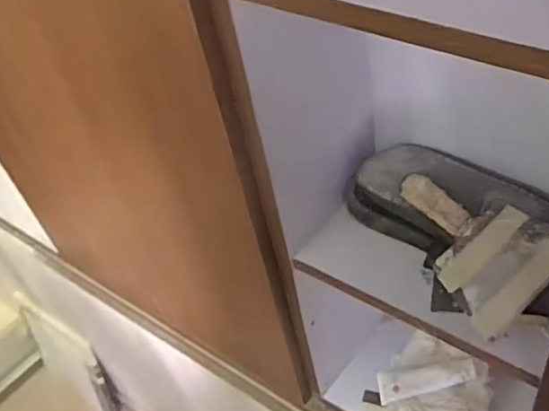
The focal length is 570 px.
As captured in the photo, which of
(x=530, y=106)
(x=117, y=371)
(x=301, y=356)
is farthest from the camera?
(x=117, y=371)

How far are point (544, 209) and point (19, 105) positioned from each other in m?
0.79

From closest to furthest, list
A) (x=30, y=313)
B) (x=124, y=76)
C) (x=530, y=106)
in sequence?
(x=530, y=106) → (x=124, y=76) → (x=30, y=313)

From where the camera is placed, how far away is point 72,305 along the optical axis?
5.079 feet

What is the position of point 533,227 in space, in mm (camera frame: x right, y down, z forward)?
(286, 24, 592)

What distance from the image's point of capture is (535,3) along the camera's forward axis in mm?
423

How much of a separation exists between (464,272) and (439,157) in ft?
0.56

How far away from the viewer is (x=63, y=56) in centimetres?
72.7

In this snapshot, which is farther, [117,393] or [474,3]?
[117,393]

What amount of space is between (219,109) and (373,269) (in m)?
0.48

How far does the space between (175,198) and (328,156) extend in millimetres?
206

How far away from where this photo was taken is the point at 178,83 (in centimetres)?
59.4

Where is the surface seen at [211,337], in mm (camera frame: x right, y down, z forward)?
(-106, 234, 1024)

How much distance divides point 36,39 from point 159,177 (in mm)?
216

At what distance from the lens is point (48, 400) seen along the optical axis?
6.615 ft

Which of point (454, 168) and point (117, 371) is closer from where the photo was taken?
point (454, 168)

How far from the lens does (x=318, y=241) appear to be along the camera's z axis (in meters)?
0.97

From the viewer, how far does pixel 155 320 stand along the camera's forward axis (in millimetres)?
1148

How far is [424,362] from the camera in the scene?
949mm

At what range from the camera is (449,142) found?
680 mm

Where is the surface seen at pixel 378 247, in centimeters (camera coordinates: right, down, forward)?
(17.6, 7.0, 93.8)

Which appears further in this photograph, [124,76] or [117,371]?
[117,371]

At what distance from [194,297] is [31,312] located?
105.0 cm
